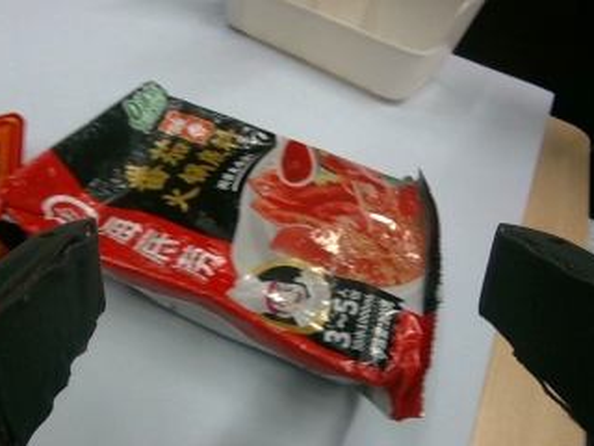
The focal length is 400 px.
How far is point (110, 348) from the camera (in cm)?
16.7
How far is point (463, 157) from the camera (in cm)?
33.1
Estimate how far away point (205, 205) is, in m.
0.205
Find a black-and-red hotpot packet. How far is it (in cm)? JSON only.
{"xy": [258, 231], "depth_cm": 19.0}
